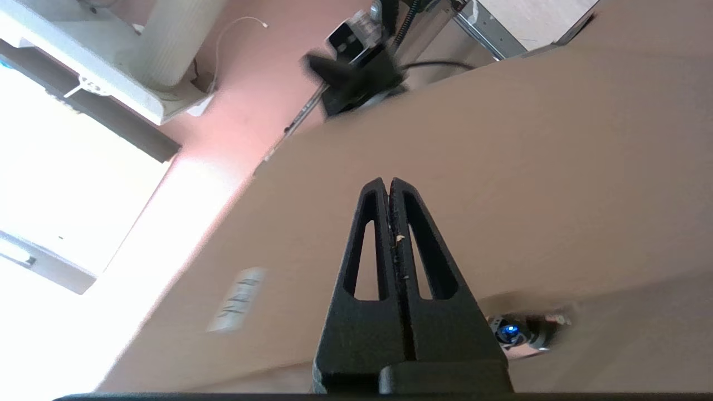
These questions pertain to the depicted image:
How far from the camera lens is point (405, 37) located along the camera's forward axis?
128.1cm

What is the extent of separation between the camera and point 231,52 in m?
1.41

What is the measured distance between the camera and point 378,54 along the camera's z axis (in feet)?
1.40

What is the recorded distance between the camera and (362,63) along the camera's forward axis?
43.1 cm

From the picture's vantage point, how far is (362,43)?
1.440ft

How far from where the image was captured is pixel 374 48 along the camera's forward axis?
0.43 m

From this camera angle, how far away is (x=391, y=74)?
1.362 feet
